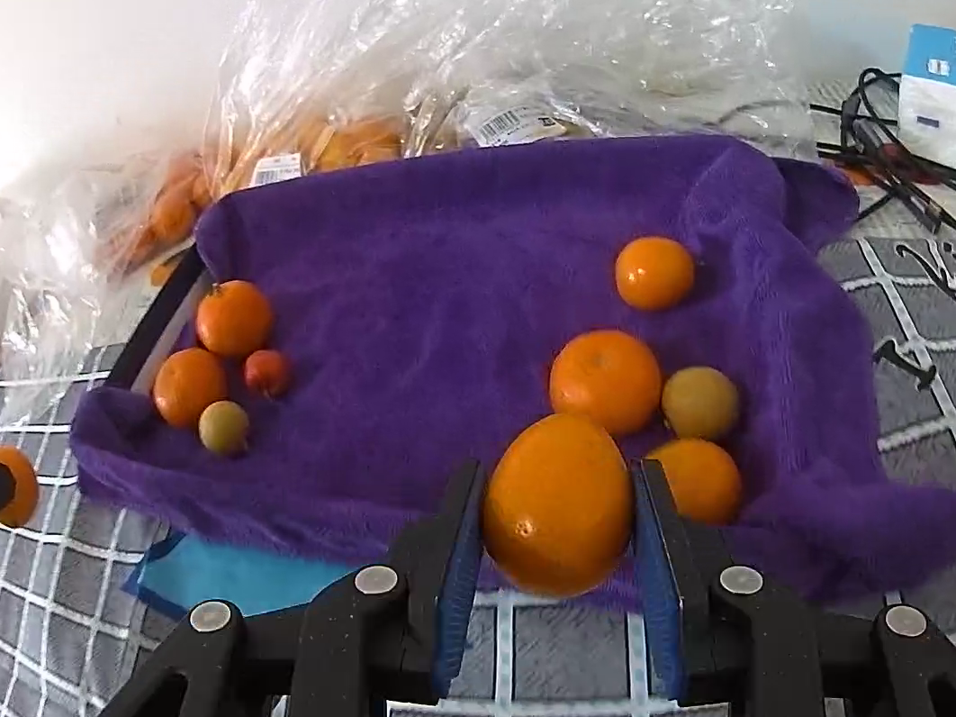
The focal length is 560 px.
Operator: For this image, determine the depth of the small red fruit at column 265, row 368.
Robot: 22.9 cm
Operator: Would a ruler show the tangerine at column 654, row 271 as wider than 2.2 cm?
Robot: yes
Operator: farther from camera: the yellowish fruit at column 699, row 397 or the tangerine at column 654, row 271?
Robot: the tangerine
